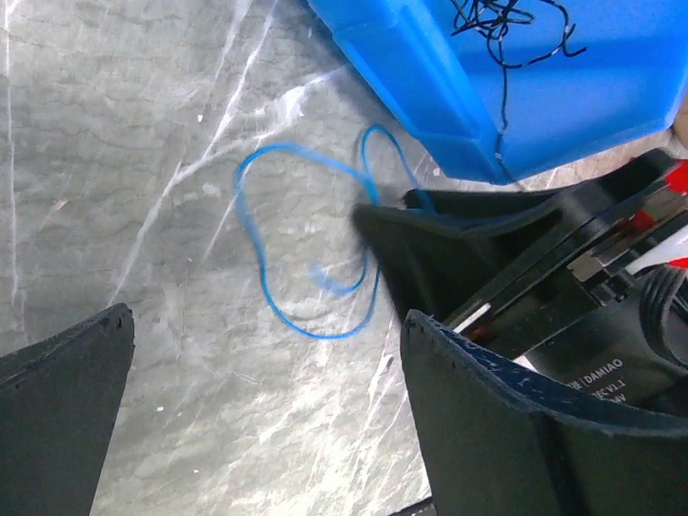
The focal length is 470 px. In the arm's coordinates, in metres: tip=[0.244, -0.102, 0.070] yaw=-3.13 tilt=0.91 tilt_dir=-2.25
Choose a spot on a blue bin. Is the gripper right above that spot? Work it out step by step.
Blue bin: at (596, 99)
Where the gripper would land: (180, 275)
Offset right in the image ≈ 0.157 m
Offset up in the image ≈ 0.075 m
Image right, in the arm's axes = (cos(yaw), sin(yaw)) = (cos(-3.13), sin(-3.13)) = (-1.000, -0.012)
Image up, in the arm's axes = (-sin(yaw), cos(yaw)) = (0.012, -1.000)
Move = offset right × image right + offset up × image up = 0.157 × (-1.000, -0.012) + 0.075 × (0.012, -1.000) = (-0.156, -0.077) m
Target = tip + move = (0.244, -0.102) + (-0.156, -0.077) = (0.088, -0.179) m
Length of the move = √((-0.156)² + (-0.077)²) = 0.174 m
Lined up (within 0.02 m)? 0.174 ≥ 0.02, so no
